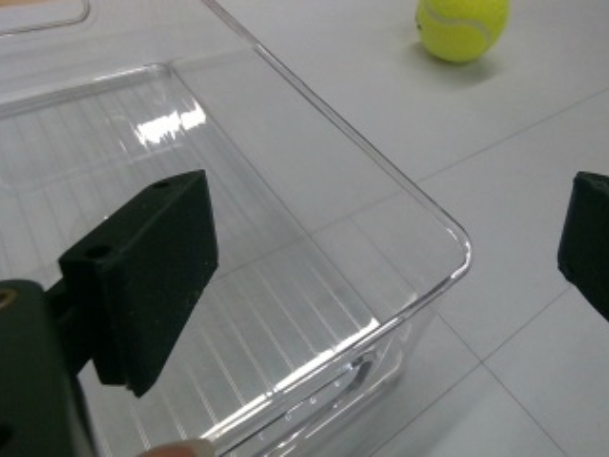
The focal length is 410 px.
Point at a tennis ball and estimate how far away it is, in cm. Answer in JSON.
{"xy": [461, 23], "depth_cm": 28.2}
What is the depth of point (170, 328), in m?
0.080
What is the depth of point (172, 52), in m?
0.289
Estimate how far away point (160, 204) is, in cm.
7.9
